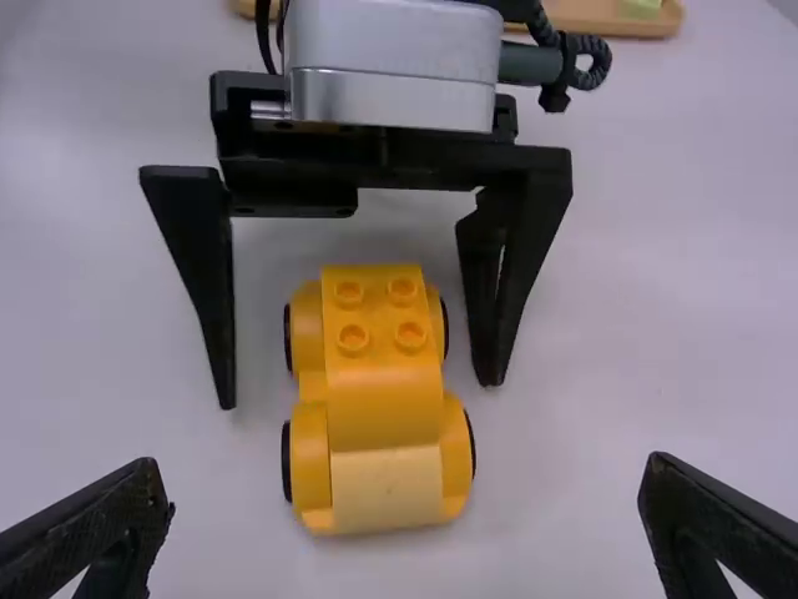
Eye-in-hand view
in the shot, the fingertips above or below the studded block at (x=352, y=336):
Below.
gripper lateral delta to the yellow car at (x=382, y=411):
Left 0.6 cm.
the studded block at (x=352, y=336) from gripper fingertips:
6.3 cm.
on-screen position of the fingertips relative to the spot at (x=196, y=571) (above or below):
Above.
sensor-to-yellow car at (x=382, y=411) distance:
13.9 cm.
